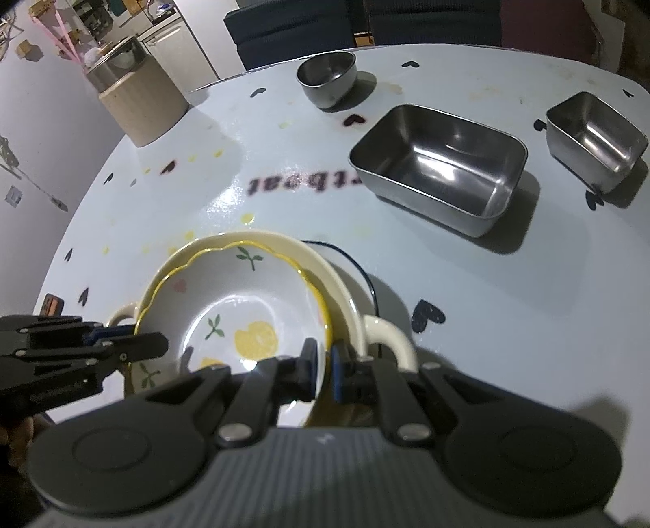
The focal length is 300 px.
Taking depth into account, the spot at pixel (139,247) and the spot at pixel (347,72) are 35.2 centimetres apart.
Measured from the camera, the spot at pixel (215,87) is 51.6 centimetres away.
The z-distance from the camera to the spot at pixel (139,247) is 34.0 centimetres.
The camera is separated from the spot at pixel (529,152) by 24.7 centimetres.
